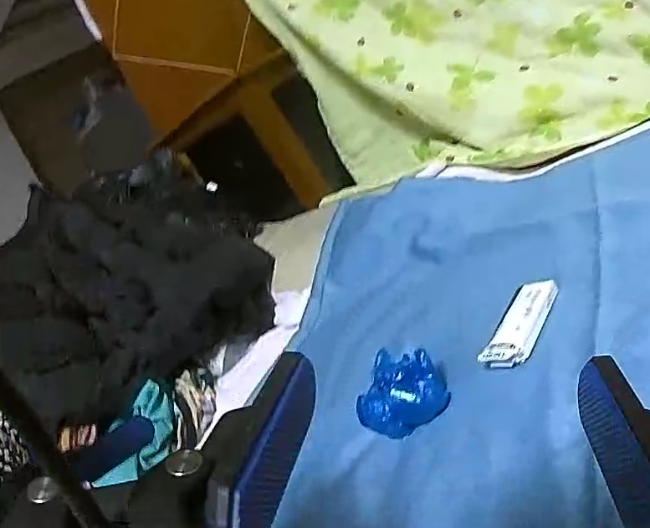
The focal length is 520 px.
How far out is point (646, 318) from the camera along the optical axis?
38.9 cm

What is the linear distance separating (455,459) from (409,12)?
3.162ft

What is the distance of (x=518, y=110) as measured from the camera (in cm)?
91.3

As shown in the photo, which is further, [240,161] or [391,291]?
[240,161]

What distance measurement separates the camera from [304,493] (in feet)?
1.682

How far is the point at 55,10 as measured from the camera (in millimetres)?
3752

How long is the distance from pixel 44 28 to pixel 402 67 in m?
4.418

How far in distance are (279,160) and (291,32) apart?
330 millimetres

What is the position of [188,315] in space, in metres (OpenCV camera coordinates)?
(-0.237, 0.089, 0.863)

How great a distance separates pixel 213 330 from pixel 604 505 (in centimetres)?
75.8

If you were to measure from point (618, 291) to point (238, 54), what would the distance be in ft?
3.504

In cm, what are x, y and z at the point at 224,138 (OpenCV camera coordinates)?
(-27.3, -32.1, 131.0)

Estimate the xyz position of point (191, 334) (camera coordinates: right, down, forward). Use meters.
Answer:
(-0.243, 0.126, 0.896)

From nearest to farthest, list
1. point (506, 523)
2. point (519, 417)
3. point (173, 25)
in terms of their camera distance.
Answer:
point (506, 523), point (519, 417), point (173, 25)

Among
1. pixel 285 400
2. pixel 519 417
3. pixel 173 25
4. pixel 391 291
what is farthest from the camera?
pixel 173 25

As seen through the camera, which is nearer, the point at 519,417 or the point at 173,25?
the point at 519,417

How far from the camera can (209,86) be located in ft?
4.010

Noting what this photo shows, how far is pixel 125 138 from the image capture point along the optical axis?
4.202 metres

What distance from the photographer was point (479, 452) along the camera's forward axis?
16.11 inches

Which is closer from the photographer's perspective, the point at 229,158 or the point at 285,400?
the point at 285,400

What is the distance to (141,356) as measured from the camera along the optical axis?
0.847m

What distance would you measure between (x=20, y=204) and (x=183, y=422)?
3.889 meters

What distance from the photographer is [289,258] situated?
3.560 feet
